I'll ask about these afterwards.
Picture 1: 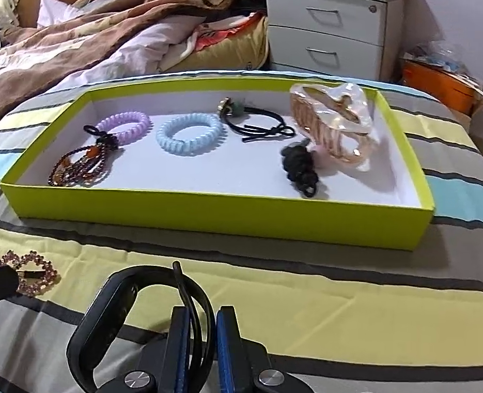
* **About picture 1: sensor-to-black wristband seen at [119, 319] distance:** 4.5 inches
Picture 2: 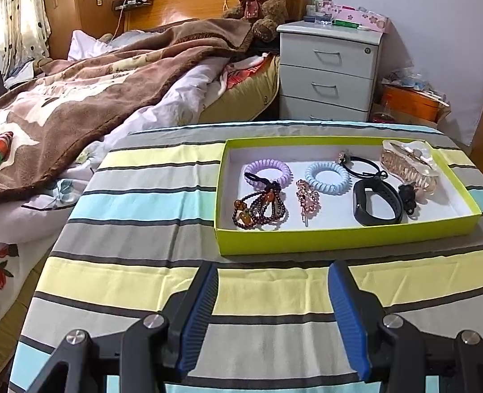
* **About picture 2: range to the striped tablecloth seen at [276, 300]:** 8.1 inches
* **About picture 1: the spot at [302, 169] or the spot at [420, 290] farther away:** The spot at [302, 169]
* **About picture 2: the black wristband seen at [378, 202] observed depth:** 10.9 inches
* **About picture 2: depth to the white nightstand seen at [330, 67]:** 36.8 inches
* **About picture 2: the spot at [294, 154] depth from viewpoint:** 13.4 inches
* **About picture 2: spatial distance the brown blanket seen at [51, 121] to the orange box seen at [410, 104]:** 54.3 inches
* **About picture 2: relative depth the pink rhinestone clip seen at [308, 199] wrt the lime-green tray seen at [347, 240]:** 2.4 inches
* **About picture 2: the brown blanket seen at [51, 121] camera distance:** 24.5 inches
